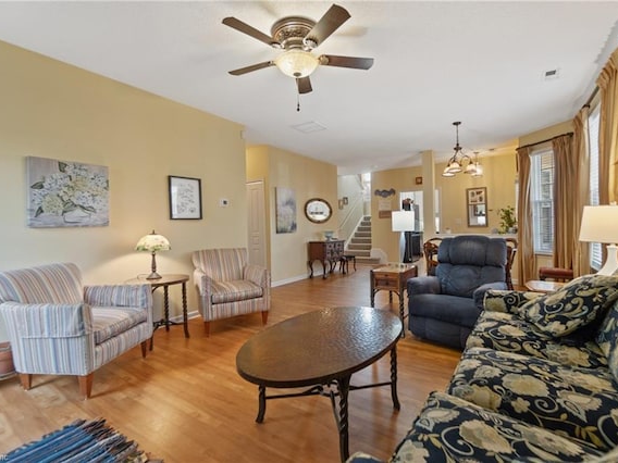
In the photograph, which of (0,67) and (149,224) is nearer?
(0,67)

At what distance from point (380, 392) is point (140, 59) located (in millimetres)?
3424

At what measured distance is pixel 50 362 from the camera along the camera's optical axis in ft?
7.28

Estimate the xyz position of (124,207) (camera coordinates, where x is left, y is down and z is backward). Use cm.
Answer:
(199, -26, -342)

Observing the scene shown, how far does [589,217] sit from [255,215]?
5.11 m

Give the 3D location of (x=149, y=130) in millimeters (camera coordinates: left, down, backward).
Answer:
(1832, -1161, -3636)

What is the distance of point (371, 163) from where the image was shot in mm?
7635

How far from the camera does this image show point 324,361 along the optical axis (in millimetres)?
1514

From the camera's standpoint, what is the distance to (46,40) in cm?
260

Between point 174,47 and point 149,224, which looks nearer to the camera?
point 174,47

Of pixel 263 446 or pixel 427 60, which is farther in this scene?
pixel 427 60

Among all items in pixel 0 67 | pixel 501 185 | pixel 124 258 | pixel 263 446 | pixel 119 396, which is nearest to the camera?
pixel 263 446

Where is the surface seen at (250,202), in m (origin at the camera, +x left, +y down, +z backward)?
(1.16, -0.58, -6.25)

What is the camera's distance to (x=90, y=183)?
10.2 ft

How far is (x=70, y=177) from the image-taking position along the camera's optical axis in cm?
298

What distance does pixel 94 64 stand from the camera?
2.96 m

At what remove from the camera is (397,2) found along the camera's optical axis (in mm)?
2090

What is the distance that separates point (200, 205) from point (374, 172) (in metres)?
5.75

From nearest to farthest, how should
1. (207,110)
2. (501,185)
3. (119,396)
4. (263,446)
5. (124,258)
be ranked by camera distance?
(263,446)
(119,396)
(124,258)
(207,110)
(501,185)

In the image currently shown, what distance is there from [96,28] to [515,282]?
668cm

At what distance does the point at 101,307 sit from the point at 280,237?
364cm

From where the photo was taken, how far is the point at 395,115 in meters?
4.26

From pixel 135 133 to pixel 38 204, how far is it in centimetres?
121
